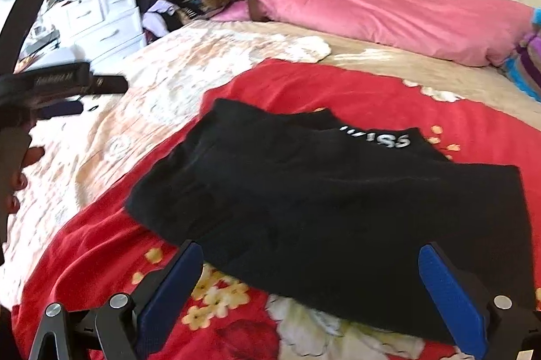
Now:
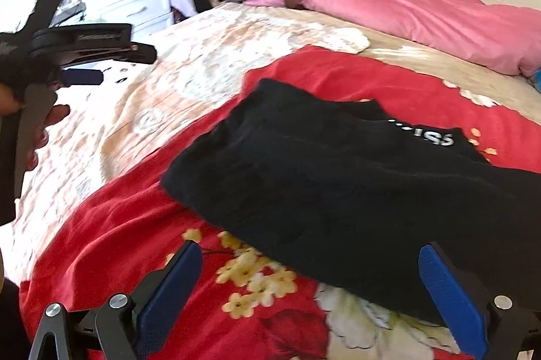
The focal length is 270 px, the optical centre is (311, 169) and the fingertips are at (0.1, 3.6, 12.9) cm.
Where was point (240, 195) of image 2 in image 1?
[193, 214]
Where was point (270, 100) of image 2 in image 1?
[224, 120]
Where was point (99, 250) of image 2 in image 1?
[74, 274]
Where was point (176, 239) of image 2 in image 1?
[140, 259]
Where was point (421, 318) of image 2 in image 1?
[377, 325]
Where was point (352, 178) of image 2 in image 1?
[298, 191]
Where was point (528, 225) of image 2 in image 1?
[493, 220]
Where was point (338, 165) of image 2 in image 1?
[284, 179]
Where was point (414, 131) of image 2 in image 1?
[366, 136]
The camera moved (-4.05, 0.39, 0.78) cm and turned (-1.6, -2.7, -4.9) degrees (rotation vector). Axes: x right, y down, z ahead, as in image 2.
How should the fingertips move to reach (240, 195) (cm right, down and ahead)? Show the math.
Match in image 1: (193, 214)
Lens distortion: too large to triangulate
Depth: about 24.2 cm
Right of the camera = (x - centre x) * depth / focal length = (240 - 311) * 24.2 / 270 = -6.4 cm
Down from the camera = (y - centre y) * depth / focal length = (195 - 169) * 24.2 / 270 = 2.3 cm
From the fingertips = (right, down, depth) - fingertips = (-6.4, 2.3, 24.2) - (0.1, 3.6, 12.9) = (-6.5, -1.3, 11.3) cm
Is that point where the fingertips would close? no
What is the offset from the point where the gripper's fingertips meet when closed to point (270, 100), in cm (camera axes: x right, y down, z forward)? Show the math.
Match in image 1: (224, 120)
Lens distortion: too large to triangulate
Depth: about 32.9 cm
Right of the camera: about -5.2 cm
Down from the camera: about -8.7 cm
From the fingertips = (right, down, depth) - fingertips = (-5.2, -8.7, 32.9) - (0.1, 3.6, 12.9) = (-5.3, -12.3, 20.0) cm
Is that point where the fingertips would close? no
